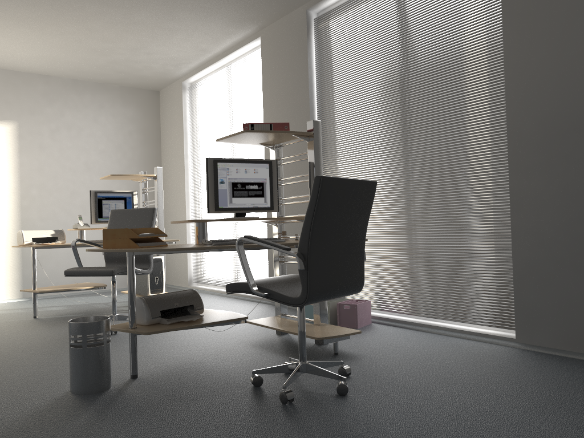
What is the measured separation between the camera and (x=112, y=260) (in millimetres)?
4606

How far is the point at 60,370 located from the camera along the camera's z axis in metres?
3.07

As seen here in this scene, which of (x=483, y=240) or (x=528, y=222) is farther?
(x=483, y=240)

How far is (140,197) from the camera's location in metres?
6.15

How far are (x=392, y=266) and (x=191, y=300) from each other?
69.8 inches

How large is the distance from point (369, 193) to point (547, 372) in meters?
1.35

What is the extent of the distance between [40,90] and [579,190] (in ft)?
21.4

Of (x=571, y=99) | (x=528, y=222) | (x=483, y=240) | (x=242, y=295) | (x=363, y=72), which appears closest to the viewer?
(x=571, y=99)

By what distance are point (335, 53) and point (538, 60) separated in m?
2.00

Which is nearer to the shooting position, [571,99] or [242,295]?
[571,99]

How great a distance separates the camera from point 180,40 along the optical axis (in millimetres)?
5741

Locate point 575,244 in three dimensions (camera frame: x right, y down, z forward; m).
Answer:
(1.66, 0.15, 2.96)

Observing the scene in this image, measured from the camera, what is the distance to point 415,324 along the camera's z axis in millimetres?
3913

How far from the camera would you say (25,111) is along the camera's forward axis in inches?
262

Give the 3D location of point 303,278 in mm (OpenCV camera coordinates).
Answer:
(51, 269, 2308)

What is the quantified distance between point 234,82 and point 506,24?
140 inches

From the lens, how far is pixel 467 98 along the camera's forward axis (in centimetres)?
359

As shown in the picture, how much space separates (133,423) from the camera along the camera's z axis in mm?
2173

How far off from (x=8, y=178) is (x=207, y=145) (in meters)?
2.57

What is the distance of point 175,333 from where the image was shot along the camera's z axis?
4055 mm

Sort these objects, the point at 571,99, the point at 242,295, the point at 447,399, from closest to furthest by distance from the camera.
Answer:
1. the point at 447,399
2. the point at 571,99
3. the point at 242,295

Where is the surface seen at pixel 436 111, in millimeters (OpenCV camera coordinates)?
(1088, -809, 3805)

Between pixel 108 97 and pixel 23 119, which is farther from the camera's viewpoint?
pixel 108 97
